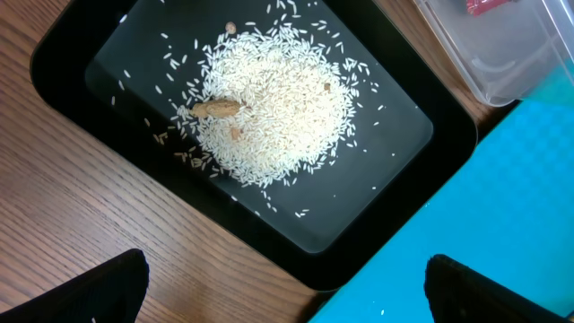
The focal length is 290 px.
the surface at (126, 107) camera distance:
21.9 cm.
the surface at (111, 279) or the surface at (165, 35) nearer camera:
The surface at (111, 279).
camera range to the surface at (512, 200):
29.2 cm.
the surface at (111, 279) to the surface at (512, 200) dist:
35.0 cm.
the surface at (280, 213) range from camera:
26.1 cm.
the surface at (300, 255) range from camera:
26.9 cm.
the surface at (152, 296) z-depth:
26.8 cm.
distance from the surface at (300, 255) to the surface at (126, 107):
19.1 cm.
